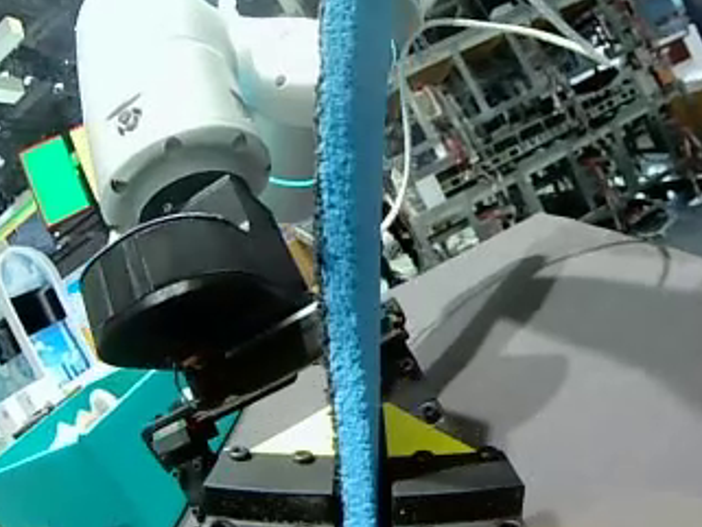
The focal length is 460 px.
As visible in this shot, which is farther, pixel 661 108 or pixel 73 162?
pixel 73 162

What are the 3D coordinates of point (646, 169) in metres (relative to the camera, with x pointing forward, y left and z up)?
(2.452, -1.855, 0.578)

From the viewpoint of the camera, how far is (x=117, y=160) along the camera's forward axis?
193mm

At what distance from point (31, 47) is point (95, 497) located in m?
6.758

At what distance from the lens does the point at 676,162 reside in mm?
2197

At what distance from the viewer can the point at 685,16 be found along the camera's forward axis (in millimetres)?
3687

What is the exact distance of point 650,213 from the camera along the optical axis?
2268mm

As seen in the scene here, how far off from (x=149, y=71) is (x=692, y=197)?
2.870 meters

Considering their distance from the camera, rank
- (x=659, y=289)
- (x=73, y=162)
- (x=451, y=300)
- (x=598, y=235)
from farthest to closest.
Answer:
(x=73, y=162)
(x=451, y=300)
(x=598, y=235)
(x=659, y=289)

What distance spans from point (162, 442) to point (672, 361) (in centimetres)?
33.9

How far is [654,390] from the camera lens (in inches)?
10.56

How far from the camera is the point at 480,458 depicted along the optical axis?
0.084 meters

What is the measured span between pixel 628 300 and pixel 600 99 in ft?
7.437

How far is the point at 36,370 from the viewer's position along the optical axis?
4655mm

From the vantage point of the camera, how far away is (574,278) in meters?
0.520

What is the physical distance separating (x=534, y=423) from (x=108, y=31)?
39.7cm

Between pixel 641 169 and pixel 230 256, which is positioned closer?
pixel 230 256

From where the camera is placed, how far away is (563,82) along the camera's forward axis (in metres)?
2.098

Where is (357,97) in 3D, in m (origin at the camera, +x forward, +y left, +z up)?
(0.060, -0.001, 0.023)

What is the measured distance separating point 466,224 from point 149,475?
2127 millimetres

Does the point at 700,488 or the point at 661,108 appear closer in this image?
the point at 700,488

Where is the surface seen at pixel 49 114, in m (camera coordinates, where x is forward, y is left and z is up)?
(6.103, 4.970, 2.317)

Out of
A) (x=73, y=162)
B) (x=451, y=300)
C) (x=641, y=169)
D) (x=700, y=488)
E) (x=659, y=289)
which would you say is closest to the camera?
(x=700, y=488)
